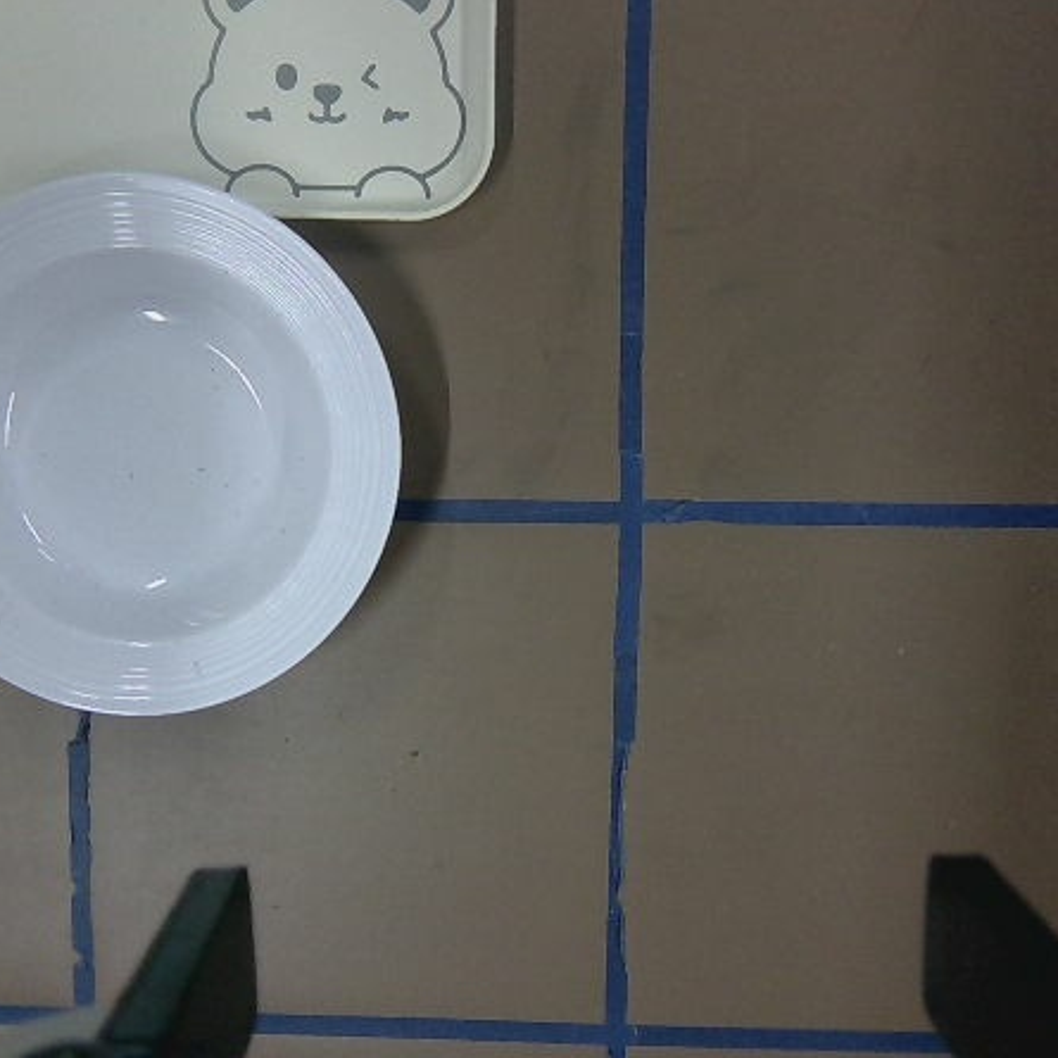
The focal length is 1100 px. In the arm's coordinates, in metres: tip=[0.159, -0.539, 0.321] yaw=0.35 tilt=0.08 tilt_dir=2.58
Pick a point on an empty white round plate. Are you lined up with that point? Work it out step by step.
Empty white round plate: pixel (134, 441)
Going straight down, the gripper lands at: (565, 595)
Offset right in the image ≈ -0.186 m
Offset up in the image ≈ 0.071 m
Image right, in the arm's axes = (cos(yaw), sin(yaw)) = (cos(0.35), sin(0.35)) = (0.939, 0.343)
Image up, in the arm's axes = (-sin(yaw), cos(yaw)) = (-0.343, 0.939)
Move = offset right × image right + offset up × image up = -0.186 × (0.939, 0.343) + 0.071 × (-0.343, 0.939) = (-0.199, 0.003) m
New position = tip + move = (0.159, -0.539) + (-0.199, 0.003) = (-0.040, -0.536) m
Length of the move = √((-0.199)² + 0.003²) = 0.199 m
Lined up (within 0.02 m)? 0.199 ≥ 0.02, so no
